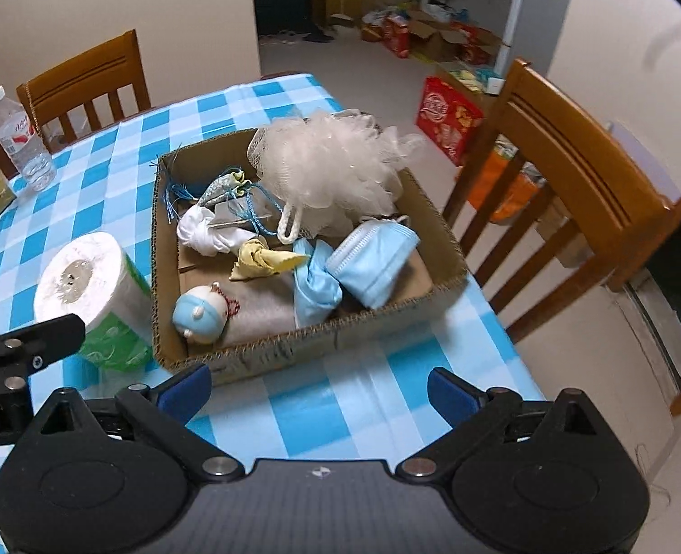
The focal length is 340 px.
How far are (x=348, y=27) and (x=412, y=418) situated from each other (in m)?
3.826

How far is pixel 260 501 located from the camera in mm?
45

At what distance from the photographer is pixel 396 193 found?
326mm

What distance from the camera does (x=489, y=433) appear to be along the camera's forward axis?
0.218 feet

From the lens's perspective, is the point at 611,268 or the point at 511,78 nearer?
the point at 611,268

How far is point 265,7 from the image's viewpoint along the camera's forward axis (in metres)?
2.646

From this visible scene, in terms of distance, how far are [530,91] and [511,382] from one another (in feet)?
1.646

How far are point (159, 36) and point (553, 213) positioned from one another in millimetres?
2292

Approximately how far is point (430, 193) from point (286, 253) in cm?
140.1

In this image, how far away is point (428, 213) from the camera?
1.010 feet

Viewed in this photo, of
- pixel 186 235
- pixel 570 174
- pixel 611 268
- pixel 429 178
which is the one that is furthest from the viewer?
pixel 429 178

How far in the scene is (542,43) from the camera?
1.297 m

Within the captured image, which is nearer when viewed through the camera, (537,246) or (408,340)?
(408,340)

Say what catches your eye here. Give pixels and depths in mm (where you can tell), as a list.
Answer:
- pale bath pouf (333, 165): 274 mm
- small blue-and-white plush (199, 312): 248 mm
- water bottle (20, 138)
- white cloth (206, 235): 299 mm
- blue face mask (373, 260): 285 mm
- shallow cardboard box (260, 357): 243 mm

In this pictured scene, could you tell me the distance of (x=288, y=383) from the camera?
11.08 inches

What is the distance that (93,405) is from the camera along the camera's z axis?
72mm

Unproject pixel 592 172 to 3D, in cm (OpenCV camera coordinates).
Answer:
(40.1, -17.0, 40.6)

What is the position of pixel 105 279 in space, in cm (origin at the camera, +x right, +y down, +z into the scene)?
(-18.0, 0.0, 21.5)
